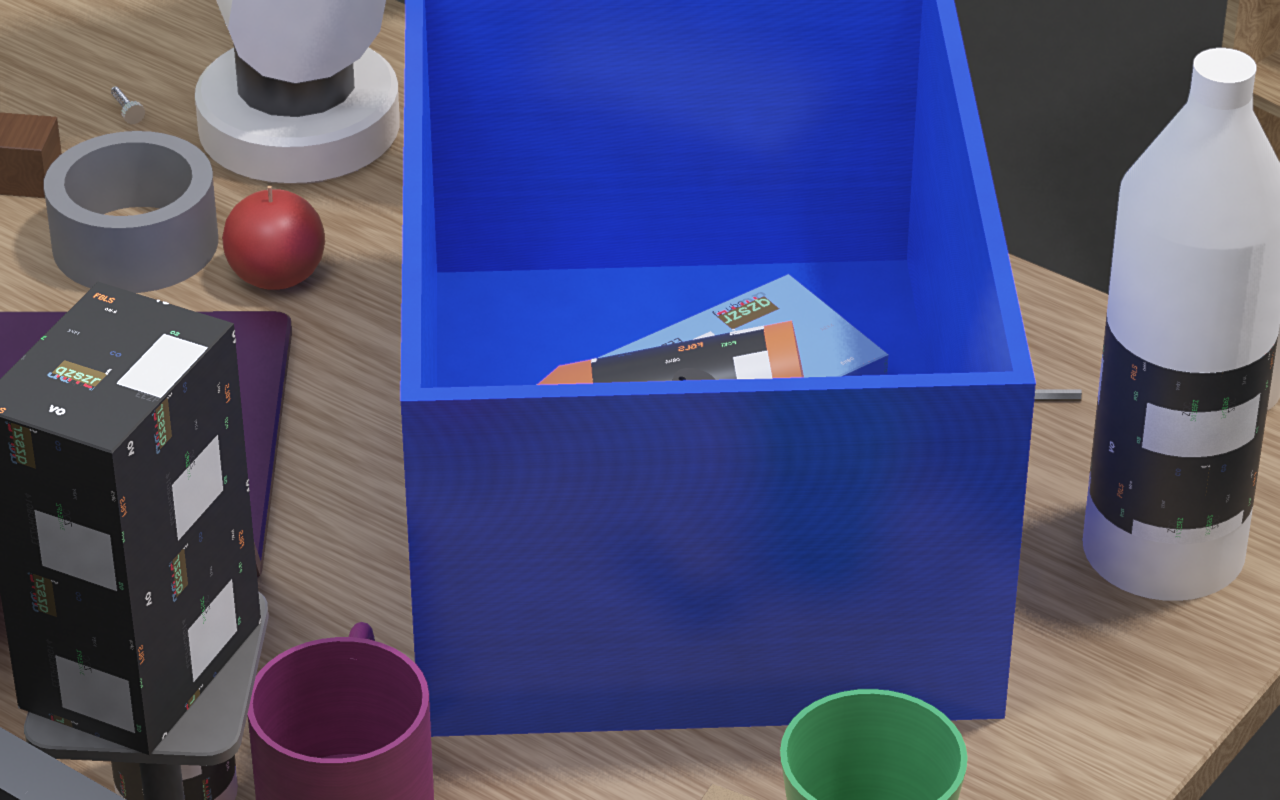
- What distance separates the bottle @ (1188,346) from the camera?
- 175 cm
- Need to know if the box @ (124,516) is further from the camera than the bolt @ (129,108). (yes/no)
- no
- How far away does pixel (550,522) sit from the point where this was shot?
- 169 cm
